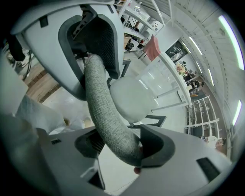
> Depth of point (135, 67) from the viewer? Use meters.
I'd say 1.5 meters.
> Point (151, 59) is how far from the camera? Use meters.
That's 1.6 meters.
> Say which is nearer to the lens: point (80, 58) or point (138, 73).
Point (80, 58) is closer to the camera.
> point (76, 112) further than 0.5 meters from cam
yes
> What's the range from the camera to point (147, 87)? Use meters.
The camera is 1.4 meters from point (147, 87).
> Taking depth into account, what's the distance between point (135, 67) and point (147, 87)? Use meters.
0.7 meters or so.
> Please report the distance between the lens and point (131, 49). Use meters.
Looks like 1.4 meters.
